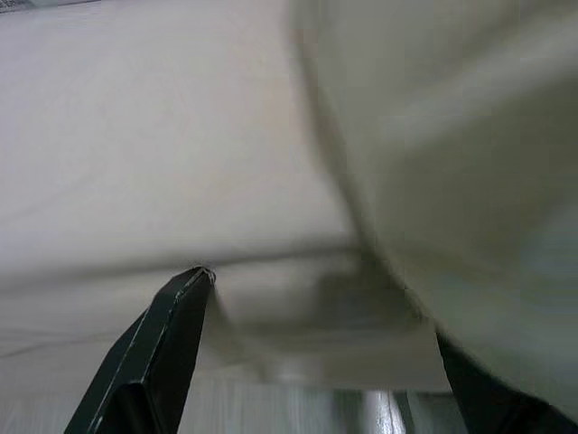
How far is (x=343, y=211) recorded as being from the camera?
94 mm

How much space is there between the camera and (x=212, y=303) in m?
0.113

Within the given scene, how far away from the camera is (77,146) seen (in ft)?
0.403

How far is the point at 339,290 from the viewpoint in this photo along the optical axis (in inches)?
4.08

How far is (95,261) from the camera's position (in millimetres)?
108

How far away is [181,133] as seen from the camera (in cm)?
11.7

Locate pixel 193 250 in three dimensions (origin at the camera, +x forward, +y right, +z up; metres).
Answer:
(0.100, -0.027, -0.009)

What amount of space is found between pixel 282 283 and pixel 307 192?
27 millimetres

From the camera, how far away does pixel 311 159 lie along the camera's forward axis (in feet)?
0.334

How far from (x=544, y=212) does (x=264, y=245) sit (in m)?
0.061

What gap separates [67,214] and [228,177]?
5.2 centimetres

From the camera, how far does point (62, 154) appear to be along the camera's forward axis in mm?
123

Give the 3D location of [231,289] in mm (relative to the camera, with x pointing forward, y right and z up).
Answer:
(108, -18, -21)

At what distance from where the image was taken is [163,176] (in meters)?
0.114

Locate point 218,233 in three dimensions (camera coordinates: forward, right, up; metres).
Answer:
(0.099, -0.020, -0.004)

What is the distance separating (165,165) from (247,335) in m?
0.062

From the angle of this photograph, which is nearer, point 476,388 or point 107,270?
point 476,388

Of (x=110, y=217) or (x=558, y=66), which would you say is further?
(x=110, y=217)

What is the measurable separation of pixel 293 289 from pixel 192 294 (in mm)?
28

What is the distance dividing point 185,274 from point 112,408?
1.57 inches

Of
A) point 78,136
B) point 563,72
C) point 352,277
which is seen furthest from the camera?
point 78,136

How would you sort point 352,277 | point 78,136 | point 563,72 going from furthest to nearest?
1. point 78,136
2. point 352,277
3. point 563,72

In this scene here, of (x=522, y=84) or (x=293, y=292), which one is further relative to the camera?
(x=293, y=292)
